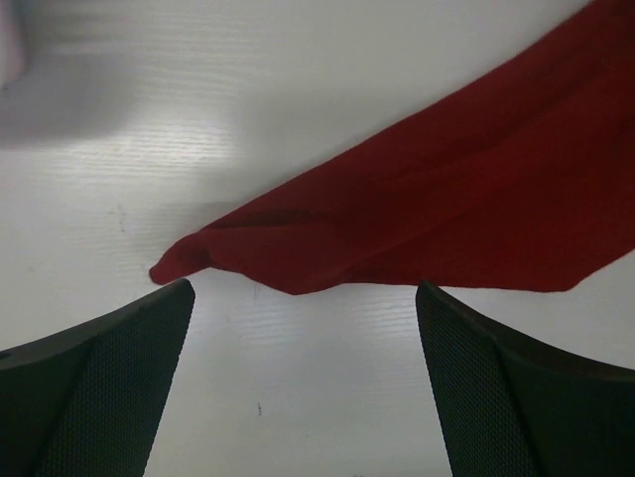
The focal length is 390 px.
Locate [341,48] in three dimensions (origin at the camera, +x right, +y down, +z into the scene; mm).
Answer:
(17, -132, 264)

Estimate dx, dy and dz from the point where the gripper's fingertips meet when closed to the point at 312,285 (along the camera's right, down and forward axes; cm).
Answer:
(0.2, 1.6, 14.2)

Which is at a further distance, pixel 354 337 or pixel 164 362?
pixel 354 337

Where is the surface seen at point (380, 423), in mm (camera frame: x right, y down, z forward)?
(56, 162, 346)

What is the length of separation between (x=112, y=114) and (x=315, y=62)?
13.8cm

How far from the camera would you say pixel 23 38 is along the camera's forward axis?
23.3 cm

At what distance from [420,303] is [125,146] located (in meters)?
0.219

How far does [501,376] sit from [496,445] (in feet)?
0.050

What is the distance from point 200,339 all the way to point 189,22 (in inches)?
8.70

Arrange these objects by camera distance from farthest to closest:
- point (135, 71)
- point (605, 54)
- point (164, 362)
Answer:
point (605, 54)
point (135, 71)
point (164, 362)

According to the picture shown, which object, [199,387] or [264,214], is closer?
[264,214]

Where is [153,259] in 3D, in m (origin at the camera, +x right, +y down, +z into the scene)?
(-0.118, 0.013, 0.279)

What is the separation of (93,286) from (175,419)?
0.126 meters

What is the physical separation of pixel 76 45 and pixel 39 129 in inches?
2.30

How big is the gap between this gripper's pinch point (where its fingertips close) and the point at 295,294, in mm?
145

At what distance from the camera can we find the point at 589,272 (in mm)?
336

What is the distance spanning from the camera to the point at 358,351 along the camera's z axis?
12.75 inches

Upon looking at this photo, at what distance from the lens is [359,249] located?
0.285m

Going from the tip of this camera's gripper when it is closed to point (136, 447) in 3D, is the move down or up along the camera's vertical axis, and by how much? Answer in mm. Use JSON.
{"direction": "down", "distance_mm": 38}

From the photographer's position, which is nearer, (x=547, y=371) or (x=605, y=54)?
(x=547, y=371)

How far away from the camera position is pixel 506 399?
0.076 m

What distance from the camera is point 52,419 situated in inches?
2.78

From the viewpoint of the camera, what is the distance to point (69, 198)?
10.22 inches

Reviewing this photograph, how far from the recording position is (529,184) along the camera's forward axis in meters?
0.303

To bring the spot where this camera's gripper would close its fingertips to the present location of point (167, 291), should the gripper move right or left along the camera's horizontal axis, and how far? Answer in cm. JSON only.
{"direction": "left", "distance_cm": 4.3}

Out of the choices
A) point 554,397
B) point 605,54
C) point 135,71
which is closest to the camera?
point 554,397

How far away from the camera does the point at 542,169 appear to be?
299 millimetres
